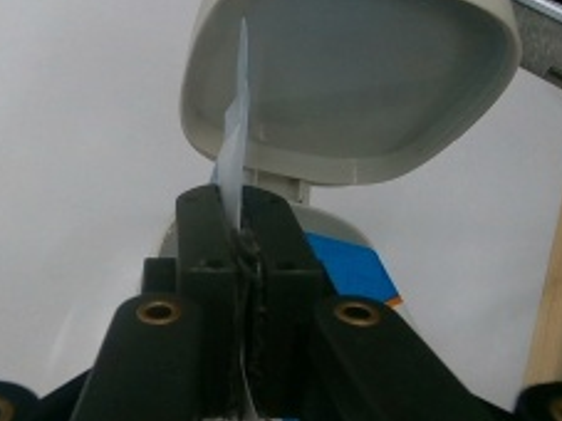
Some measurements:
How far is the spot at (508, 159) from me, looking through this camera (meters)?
0.358 meters or so.
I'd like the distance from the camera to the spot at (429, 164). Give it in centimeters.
Depth: 33.9 centimeters.
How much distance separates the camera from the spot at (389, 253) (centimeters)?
The camera is 30.6 centimeters from the spot at (389, 253).
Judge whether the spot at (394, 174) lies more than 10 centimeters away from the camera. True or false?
True
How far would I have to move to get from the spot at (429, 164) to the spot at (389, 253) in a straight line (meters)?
~0.067 meters
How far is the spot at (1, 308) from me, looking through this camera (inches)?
I'd estimate 8.9 inches.
